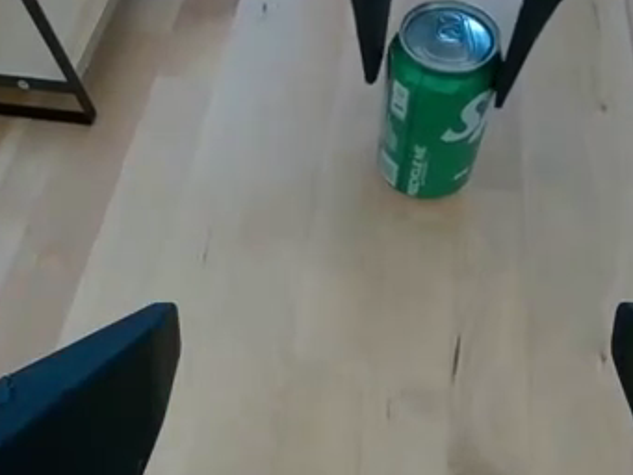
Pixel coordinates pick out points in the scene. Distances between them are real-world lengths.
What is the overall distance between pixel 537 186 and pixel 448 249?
0.085 m

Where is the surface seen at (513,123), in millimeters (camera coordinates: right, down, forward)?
(148, -86, 444)

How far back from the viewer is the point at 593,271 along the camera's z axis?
1.264 ft

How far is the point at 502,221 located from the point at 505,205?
0.56 inches

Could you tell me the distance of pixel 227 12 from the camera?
0.505m

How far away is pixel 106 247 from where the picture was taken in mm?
399

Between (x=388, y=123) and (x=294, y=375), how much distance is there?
161 mm

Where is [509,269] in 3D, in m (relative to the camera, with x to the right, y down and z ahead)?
(0.125, 0.021, 0.387)

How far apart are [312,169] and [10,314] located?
0.216 m

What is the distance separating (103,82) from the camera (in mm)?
468

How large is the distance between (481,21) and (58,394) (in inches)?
12.22

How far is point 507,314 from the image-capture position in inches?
14.66

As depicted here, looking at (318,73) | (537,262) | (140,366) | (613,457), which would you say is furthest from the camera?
(318,73)

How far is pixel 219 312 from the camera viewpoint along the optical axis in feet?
1.234

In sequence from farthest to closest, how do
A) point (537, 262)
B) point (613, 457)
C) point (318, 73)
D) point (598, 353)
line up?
point (318, 73)
point (537, 262)
point (598, 353)
point (613, 457)

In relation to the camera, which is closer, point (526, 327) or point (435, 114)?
point (435, 114)

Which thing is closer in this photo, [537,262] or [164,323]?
[164,323]

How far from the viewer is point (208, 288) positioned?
0.384 m

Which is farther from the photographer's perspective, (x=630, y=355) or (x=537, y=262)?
(x=537, y=262)

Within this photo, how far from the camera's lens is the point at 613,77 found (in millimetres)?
466

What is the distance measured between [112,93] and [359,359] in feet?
0.911

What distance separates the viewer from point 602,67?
0.470m

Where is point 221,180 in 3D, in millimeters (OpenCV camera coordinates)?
(-66, -40, 422)
